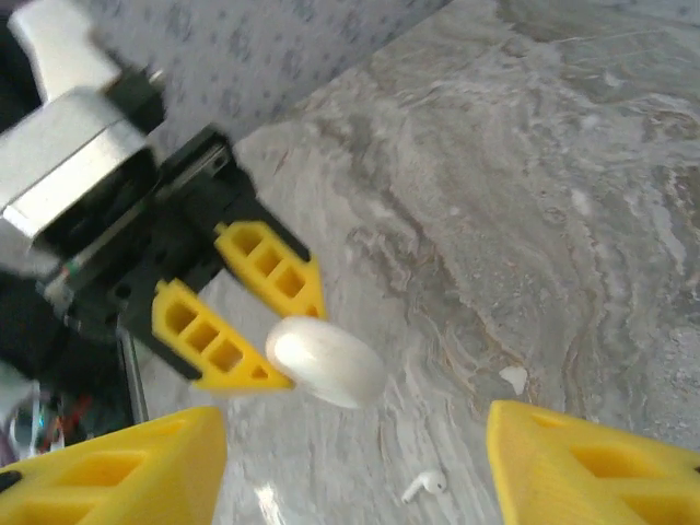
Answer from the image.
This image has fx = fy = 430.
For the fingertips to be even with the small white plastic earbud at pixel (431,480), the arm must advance 13 cm.
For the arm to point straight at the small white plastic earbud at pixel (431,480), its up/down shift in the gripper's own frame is 19 cm down.
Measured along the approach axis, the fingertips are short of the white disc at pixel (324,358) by 5 cm.
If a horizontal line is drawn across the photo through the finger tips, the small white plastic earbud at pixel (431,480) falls below it.
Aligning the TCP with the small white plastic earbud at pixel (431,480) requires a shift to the right.
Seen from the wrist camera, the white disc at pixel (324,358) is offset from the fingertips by 1 cm to the left.
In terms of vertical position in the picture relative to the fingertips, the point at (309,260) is further up.
